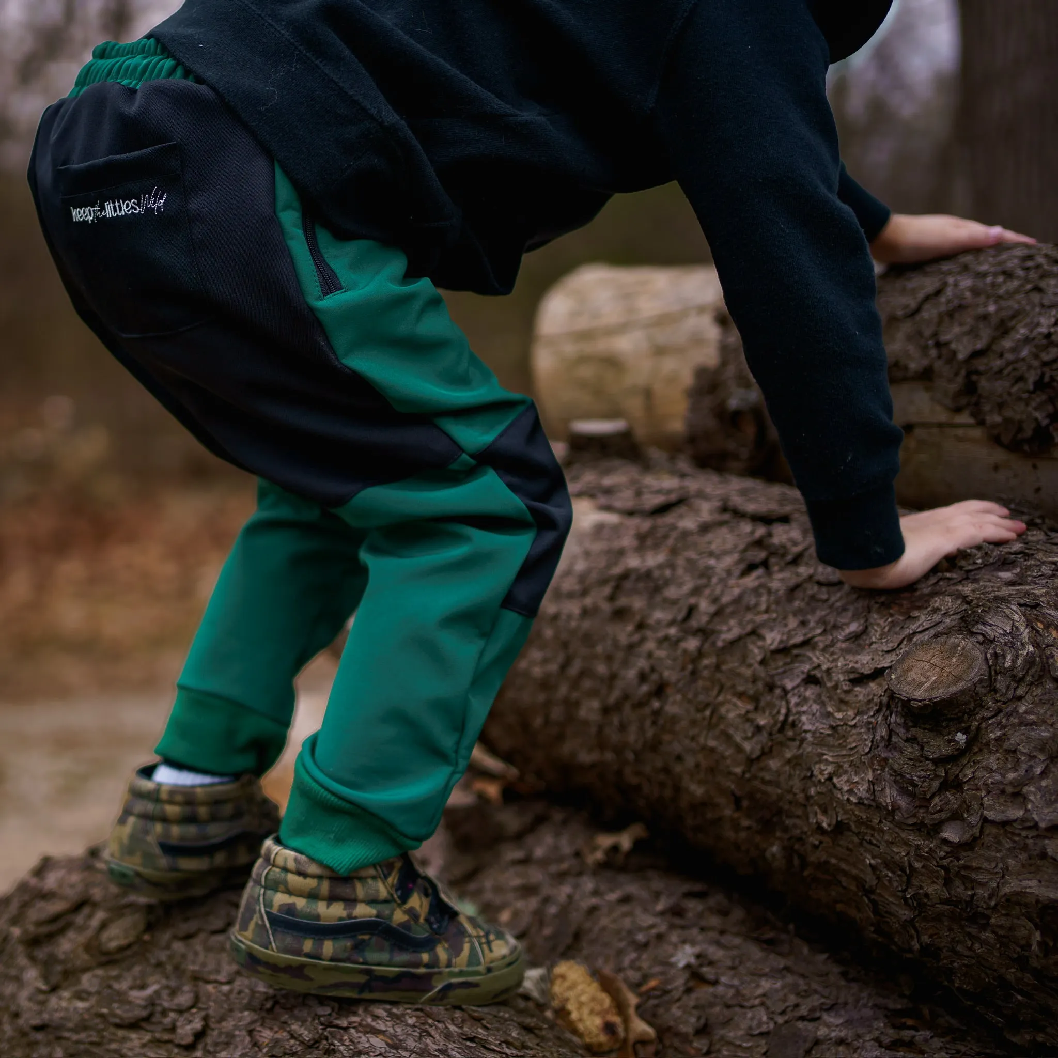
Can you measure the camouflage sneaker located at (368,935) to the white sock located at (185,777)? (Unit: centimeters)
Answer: 19.0 cm.
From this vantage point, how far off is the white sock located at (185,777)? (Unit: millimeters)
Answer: 1000 mm.
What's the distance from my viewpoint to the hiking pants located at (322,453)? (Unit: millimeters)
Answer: 902 mm.
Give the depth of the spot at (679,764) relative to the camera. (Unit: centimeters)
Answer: 108.3 cm.
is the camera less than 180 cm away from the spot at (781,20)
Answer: Yes.
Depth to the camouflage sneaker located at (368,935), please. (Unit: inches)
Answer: 35.1 in.
